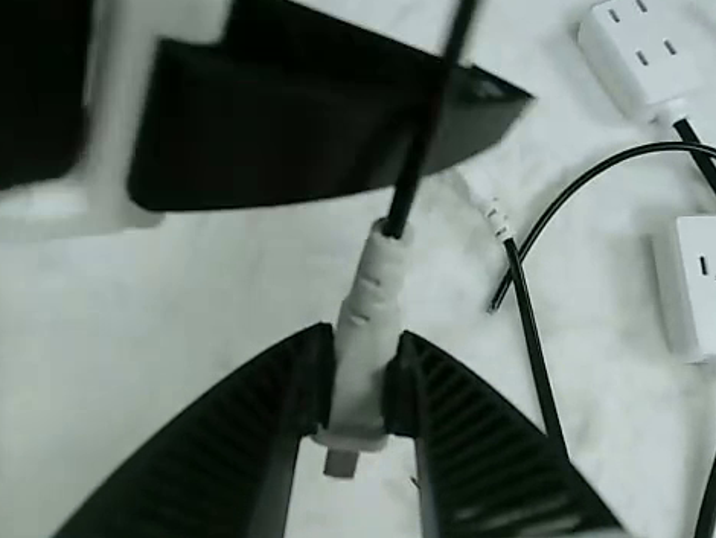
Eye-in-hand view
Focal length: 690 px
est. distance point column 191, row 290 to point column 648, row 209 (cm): 17.3
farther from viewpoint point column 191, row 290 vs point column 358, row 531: point column 191, row 290
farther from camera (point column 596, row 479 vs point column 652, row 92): point column 652, row 92
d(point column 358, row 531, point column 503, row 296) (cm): 9.4
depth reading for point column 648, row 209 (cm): 25.8
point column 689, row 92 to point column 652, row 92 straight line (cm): 1.7
